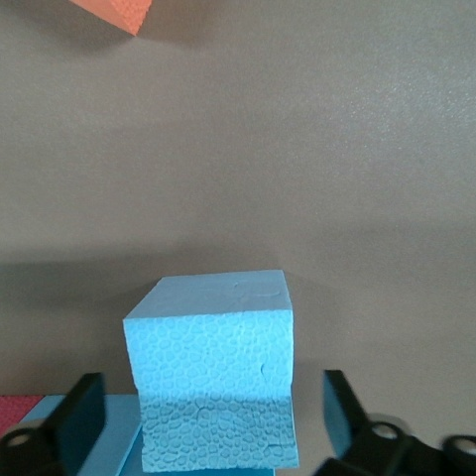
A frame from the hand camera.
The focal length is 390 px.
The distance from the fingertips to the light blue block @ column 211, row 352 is 4.3 centimetres.
